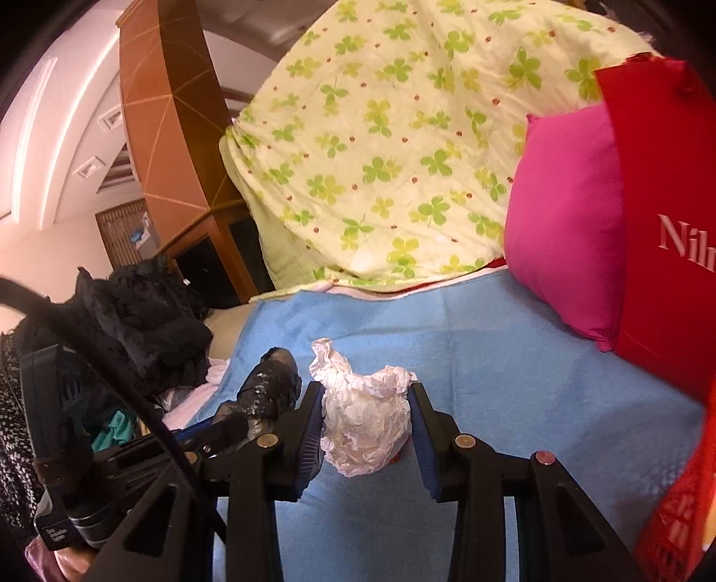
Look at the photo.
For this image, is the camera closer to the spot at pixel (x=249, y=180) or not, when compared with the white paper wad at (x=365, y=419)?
no
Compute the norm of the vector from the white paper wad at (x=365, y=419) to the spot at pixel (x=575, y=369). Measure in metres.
0.293 meters
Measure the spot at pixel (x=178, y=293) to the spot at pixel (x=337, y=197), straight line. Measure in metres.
0.657 meters
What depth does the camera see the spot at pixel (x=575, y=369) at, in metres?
0.254 meters
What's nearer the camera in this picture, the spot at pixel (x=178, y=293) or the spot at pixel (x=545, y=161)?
the spot at pixel (x=545, y=161)
